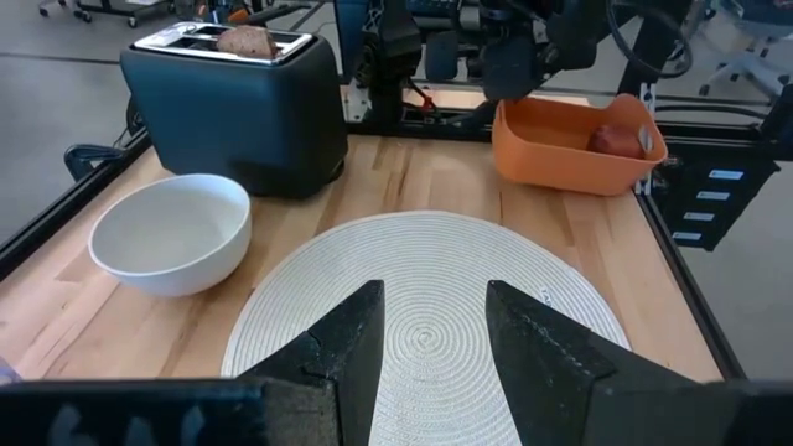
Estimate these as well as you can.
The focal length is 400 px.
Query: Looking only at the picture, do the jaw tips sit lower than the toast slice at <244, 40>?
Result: Yes.
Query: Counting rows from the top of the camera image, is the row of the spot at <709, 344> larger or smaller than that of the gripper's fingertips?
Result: Larger.
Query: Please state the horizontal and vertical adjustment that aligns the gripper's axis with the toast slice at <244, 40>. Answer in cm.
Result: Left: 17.9 centimeters, up: 9.8 centimeters.
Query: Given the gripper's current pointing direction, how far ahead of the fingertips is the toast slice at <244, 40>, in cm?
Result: 37.6 centimeters.
